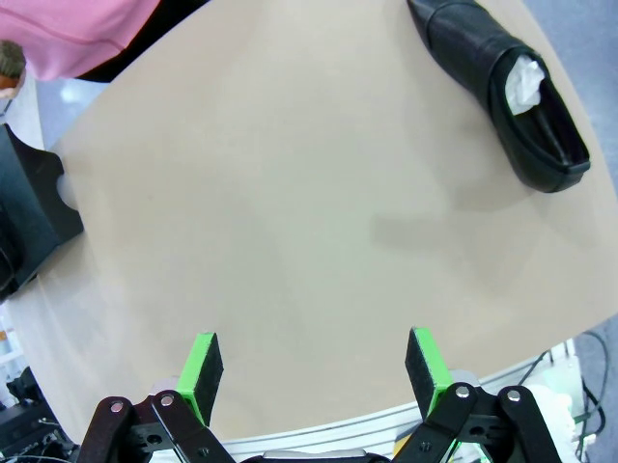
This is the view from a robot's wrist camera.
The range from the camera to the spot at (170, 88) is 43 cm.
The range from the camera to the shoe located at (512, 92) is 25 cm.
The range from the camera to the spot at (490, 90) is 26 cm.
The range from the camera to the spot at (286, 144) is 40 cm.
The range from the camera to the spot at (375, 268) is 39 cm.
